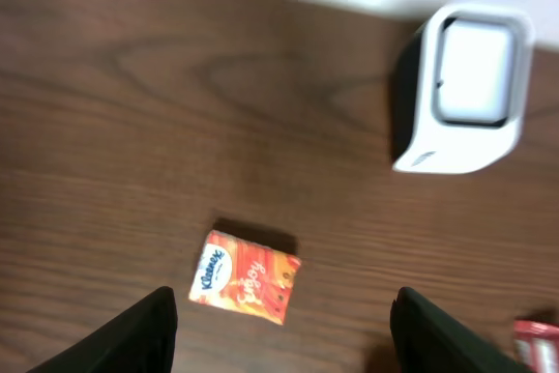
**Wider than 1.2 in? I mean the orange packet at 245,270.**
yes

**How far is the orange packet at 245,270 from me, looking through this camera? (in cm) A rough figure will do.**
25 cm

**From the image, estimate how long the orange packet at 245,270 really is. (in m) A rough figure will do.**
0.07 m

